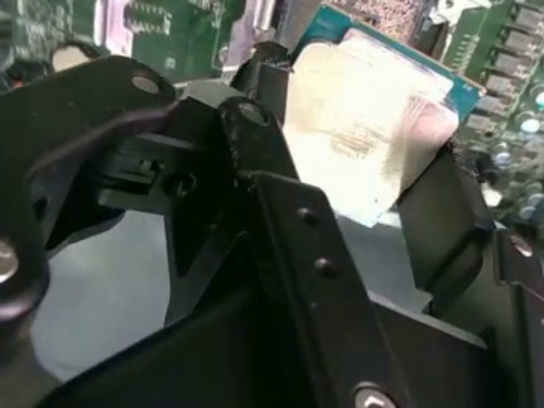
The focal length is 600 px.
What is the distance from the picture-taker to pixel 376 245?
0.29m

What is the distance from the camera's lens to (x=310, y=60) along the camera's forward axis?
13.2 cm

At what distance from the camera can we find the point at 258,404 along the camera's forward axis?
67mm

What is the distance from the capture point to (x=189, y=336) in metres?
0.07

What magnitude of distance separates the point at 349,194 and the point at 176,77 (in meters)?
0.14

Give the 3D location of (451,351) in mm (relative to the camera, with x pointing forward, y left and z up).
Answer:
(87, -26, -22)

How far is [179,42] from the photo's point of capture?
26.1 centimetres

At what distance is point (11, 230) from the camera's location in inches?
2.65

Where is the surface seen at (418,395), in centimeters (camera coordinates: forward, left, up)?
(7.7, -1.9, -2.4)

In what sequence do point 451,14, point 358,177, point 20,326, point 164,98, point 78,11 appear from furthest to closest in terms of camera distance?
point 78,11, point 451,14, point 358,177, point 164,98, point 20,326

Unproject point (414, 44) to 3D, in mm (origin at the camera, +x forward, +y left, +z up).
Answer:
(243, -60, 67)

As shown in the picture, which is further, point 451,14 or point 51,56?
point 51,56

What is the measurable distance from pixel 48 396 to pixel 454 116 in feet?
0.35

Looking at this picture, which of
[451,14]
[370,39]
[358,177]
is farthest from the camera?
[451,14]

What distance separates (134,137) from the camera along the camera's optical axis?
9.8cm

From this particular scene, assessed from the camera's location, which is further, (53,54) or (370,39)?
(53,54)

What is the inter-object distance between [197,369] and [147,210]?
0.04 meters

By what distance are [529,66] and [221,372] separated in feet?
0.75

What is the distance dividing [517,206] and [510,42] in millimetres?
94

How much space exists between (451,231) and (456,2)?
5.40 inches

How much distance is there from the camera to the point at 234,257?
0.09m

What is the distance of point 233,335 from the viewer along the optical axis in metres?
0.07

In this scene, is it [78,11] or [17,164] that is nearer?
[17,164]
